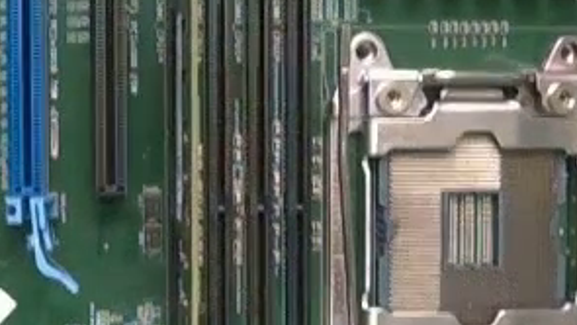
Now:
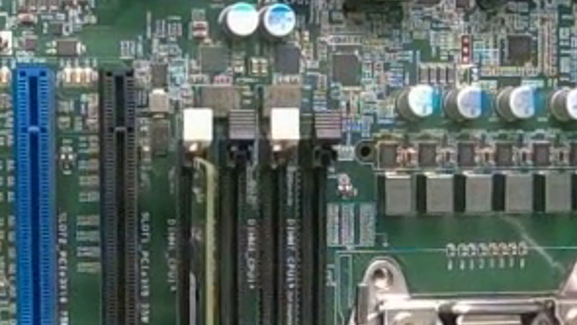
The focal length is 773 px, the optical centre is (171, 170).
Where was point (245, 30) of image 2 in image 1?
out of view
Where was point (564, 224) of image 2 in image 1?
[545, 4]
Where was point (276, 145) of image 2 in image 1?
out of view
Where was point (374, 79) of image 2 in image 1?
out of view
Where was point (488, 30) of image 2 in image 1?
out of view
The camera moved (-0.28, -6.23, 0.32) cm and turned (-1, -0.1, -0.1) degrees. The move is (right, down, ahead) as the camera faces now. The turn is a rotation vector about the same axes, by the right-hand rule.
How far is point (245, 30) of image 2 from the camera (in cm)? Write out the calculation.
Match in image 1: out of view, so can't triangulate
Estimated depth ≈ 18.7 cm
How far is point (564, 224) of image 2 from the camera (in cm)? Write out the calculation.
Match in image 1: (545, 4)
Lens distortion: small
With the camera's turn undone = (545, 4) rotated by (1, 0.1, 0.1) degrees = (548, -10)
Parallax in y = -10 - 224 = -234 px
Pixels from centre = -10 - 170 = -180 px
Depth = (focal length * move down - pixels from centre * move ahead) / parallax = (773 * (-6.23) - (-180) * 0.32) / (-234) = (-4815.79 - (-57.6)) / (-234) = -4758.19 / (-234) = 20.3 cm
